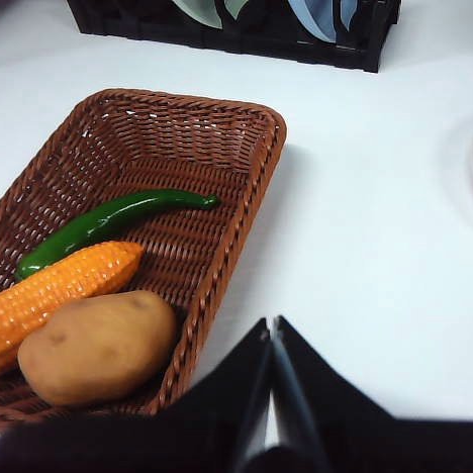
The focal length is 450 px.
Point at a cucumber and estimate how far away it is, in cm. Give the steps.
Position in the image: (108, 225)
Edge pixels: (24, 255), (192, 192)
Apparent size = √((192 − 24)² + (255 − 192)²) = 179 px
Actual size ≈ 13.7 cm
Distance from the camera = focal length × actual size ÷ apparent size = 450 × 13.7 ÷ 179 = 34.4 cm
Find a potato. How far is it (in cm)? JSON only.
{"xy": [98, 347], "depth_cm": 26.3}
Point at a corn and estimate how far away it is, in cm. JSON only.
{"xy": [43, 301], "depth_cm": 29.7}
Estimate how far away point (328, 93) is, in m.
0.51
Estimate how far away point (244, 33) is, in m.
0.56
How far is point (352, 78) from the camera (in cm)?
52.5
